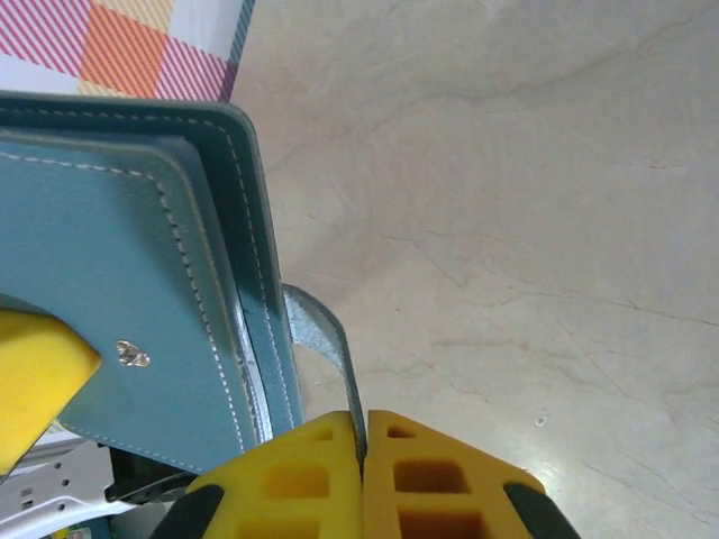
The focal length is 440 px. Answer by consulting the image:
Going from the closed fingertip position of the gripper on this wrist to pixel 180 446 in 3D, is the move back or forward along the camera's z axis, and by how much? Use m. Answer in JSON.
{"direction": "forward", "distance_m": 0.028}

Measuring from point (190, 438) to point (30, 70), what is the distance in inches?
22.17

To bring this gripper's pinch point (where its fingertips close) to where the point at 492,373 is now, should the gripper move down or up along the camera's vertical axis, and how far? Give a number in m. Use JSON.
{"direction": "down", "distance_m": 0.037}

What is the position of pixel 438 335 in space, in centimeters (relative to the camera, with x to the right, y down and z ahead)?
(6.5, 5.0, 34.2)

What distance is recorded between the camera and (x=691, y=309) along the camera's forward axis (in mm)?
233

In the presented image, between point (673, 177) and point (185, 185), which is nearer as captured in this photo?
point (185, 185)

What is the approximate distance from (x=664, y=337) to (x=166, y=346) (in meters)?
0.258

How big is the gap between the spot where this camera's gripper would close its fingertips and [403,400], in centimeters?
28.0

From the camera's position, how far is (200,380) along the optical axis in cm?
9.8

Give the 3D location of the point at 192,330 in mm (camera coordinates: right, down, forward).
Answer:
(-33, 12, 89)

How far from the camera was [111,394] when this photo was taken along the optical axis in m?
0.116

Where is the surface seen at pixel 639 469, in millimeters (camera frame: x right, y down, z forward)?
(160, 112, 245)

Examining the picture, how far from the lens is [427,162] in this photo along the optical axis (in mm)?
359

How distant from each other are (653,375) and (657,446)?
38 mm

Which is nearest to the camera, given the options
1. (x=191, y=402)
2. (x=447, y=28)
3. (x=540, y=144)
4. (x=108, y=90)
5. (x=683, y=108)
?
(x=191, y=402)

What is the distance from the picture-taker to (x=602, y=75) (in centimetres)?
27.1

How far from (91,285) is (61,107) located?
35 mm

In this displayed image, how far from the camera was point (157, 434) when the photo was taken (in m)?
0.121

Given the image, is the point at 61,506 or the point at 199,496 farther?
the point at 61,506

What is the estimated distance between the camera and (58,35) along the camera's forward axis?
1.632ft

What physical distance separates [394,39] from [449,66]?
7.3 cm

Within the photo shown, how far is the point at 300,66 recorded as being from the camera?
0.487 m

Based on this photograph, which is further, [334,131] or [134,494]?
[334,131]

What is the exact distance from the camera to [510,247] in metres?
0.306

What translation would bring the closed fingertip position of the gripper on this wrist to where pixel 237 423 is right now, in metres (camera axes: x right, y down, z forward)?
(-0.030, 0.002, 0.014)

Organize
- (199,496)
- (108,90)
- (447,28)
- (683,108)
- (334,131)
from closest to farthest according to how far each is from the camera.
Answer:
(199,496) → (683,108) → (447,28) → (334,131) → (108,90)

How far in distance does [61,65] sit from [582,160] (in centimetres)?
56.4
